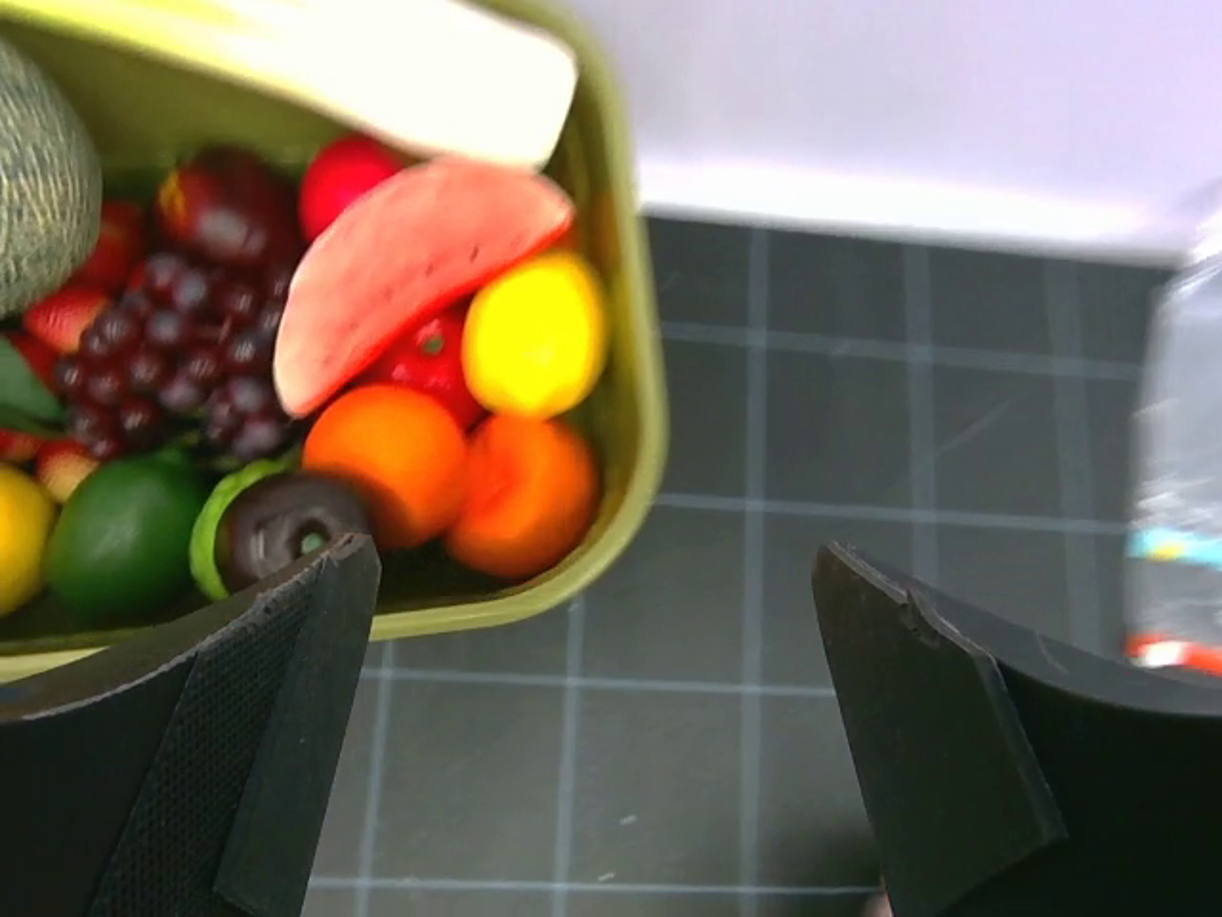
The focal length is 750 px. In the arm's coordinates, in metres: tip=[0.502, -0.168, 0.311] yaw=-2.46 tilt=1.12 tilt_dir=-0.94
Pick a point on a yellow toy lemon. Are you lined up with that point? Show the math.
Yellow toy lemon: at (537, 323)
Where the gripper would land, going straight down: (566, 597)
Gap right in the picture ≈ -0.012 m
Gap up in the picture ≈ 0.117 m
Picture right, in the arm's axes = (cos(yaw), sin(yaw)) = (cos(-2.46), sin(-2.46)) = (-0.777, -0.630)
Picture up, in the arm's axes = (-sin(yaw), cos(yaw)) = (0.630, -0.777)
Move = gap right · picture right + gap up · picture up = -0.012 · (-0.777, -0.630) + 0.117 · (0.630, -0.777) = (0.083, -0.083) m
Target = tip + move = (0.502, -0.168) + (0.083, -0.083) = (0.585, -0.251) m
Distance to move = √(0.083² + (-0.083)²) = 0.117 m
Lined up (within 0.02 m)? 0.117 ≥ 0.02, so no
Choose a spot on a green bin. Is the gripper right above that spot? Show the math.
Green bin: at (149, 96)
Where the gripper would land, going straight down: (566, 597)
Gap right in the picture ≈ -0.195 m
Gap up in the picture ≈ 0.231 m
Picture right, in the arm's axes = (cos(yaw), sin(yaw)) = (cos(-2.46), sin(-2.46)) = (-0.777, -0.630)
Picture up, in the arm's axes = (-sin(yaw), cos(yaw)) = (0.630, -0.777)
Move = gap right · picture right + gap up · picture up = -0.195 · (-0.777, -0.630) + 0.231 · (0.630, -0.777) = (0.297, -0.057) m
Target = tip + move = (0.502, -0.168) + (0.297, -0.057) = (0.799, -0.225) m
Distance to move = √(0.297² + (-0.057)²) = 0.302 m
Lined up (within 0.02 m)? 0.302 ≥ 0.02, so no
